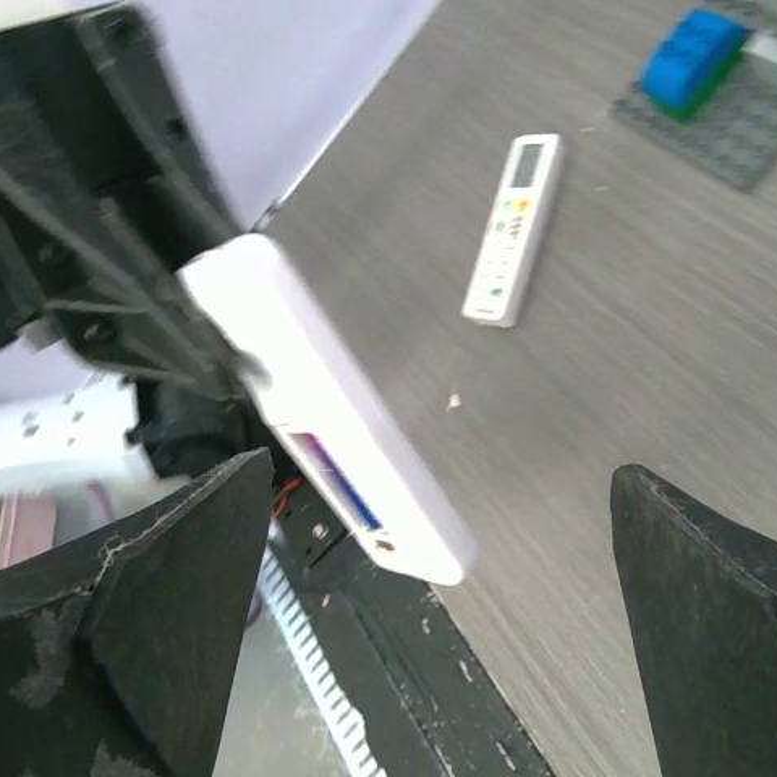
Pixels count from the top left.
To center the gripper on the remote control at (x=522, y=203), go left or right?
Right

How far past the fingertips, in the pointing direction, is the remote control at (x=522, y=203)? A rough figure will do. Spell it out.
Thirty-six centimetres

